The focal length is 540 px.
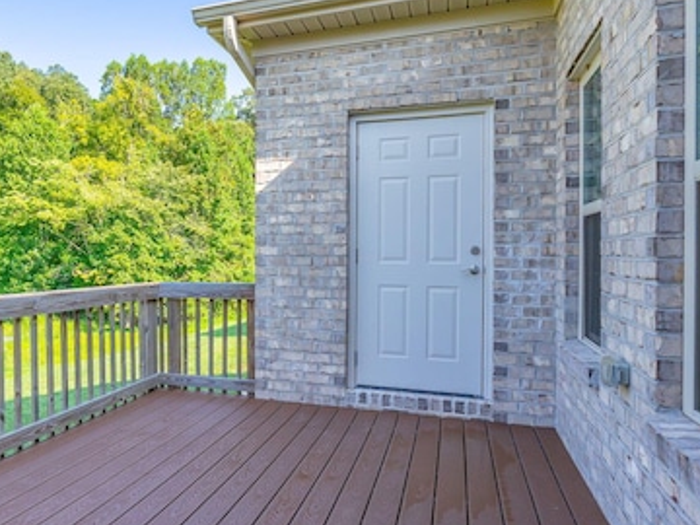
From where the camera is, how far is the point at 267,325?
3.96 m

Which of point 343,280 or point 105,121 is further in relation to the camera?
point 105,121

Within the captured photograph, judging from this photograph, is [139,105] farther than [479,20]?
Yes

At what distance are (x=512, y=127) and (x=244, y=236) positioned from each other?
30.4ft

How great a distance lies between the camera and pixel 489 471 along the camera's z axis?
2777 mm

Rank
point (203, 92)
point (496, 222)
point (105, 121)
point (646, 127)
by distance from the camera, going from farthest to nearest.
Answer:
point (203, 92) > point (105, 121) > point (496, 222) > point (646, 127)

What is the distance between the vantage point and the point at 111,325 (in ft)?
12.1

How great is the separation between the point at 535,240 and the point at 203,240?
9.19 metres

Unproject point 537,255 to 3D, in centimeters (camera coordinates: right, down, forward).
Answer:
(114, -4, 350)

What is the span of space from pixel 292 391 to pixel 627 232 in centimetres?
256

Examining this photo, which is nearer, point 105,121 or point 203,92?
point 105,121

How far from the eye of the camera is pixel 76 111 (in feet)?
47.5

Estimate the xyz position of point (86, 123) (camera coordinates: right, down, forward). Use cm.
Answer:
(-697, -367, 1364)

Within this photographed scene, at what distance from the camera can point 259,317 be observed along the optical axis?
3978 millimetres

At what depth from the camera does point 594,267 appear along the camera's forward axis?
2950mm

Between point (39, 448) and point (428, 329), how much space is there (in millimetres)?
2493

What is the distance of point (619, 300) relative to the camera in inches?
84.9

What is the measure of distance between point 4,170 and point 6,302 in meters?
11.6

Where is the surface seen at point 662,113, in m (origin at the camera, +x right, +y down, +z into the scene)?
(0.94, -0.45, 1.77)

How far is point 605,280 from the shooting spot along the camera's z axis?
236cm

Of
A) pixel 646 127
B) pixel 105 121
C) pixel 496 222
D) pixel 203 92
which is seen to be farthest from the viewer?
pixel 203 92

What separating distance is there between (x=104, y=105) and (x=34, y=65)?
6.47m

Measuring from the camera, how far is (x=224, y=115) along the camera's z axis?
16491 mm
